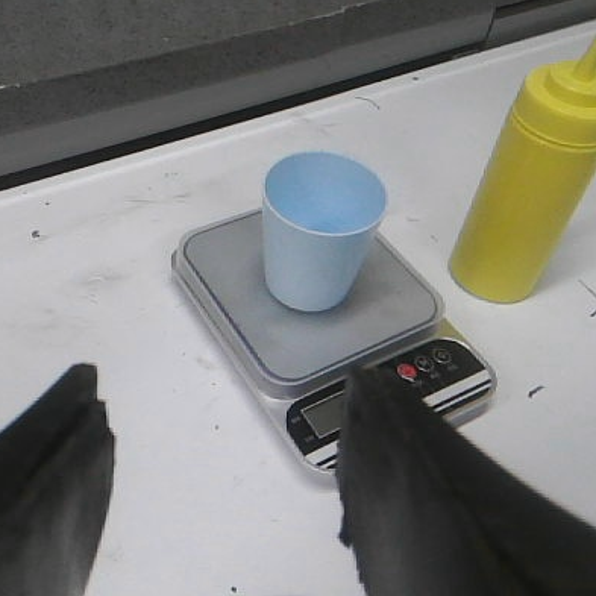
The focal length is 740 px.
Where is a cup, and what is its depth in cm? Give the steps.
Pixel: (322, 213)
Edge pixels: (324, 152), (324, 308)
Size in pixels = 308 − 152 = 156 px
Physical size ≈ 9.8 cm
Depth = focal length × physical size ÷ size in pixels = 740 × 9.8 ÷ 156 = 46.5 cm
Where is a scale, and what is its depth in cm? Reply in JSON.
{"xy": [296, 357], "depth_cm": 45.4}
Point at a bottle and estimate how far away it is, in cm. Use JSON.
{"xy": [569, 108], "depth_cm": 43.4}
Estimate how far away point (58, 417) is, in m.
0.096
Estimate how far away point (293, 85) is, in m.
0.694
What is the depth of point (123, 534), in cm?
40.6
